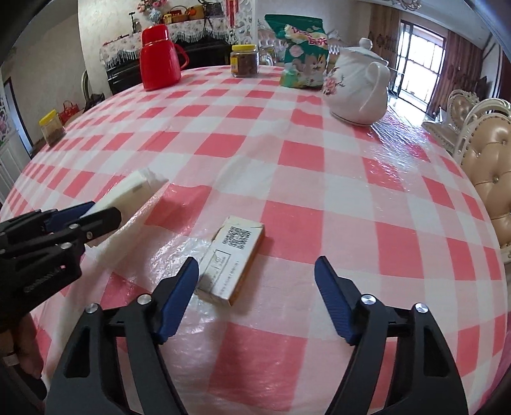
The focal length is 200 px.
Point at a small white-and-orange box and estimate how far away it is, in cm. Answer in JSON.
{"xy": [231, 260], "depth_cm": 13.2}
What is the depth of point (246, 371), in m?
0.096
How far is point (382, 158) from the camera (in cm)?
24.1
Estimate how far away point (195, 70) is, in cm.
64.4
